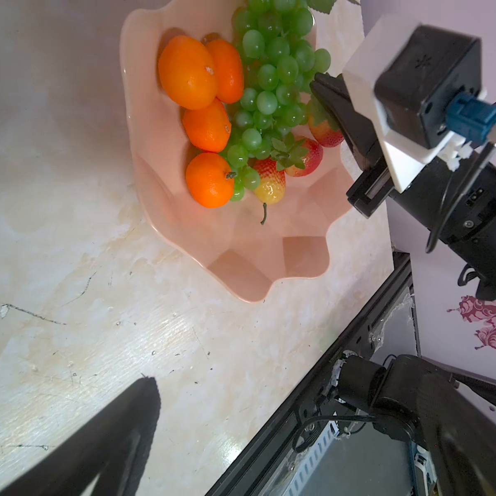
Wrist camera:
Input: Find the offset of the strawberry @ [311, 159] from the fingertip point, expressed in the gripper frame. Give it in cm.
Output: 2.7 right; 2.8 up; 22.3 forward
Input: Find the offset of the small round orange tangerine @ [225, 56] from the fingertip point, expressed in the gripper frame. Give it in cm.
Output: 4.5 left; 10.9 up; 18.7 forward
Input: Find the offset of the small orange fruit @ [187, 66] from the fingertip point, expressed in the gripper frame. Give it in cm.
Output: 6.4 left; 10.0 up; 14.9 forward
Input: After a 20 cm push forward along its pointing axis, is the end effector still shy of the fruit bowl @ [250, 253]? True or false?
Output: false
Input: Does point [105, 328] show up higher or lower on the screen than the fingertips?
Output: higher
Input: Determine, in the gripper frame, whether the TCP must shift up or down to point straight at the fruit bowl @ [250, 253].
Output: down
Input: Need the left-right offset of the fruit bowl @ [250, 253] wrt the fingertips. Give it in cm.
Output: 3.2 left
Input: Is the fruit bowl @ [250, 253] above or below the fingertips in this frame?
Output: above
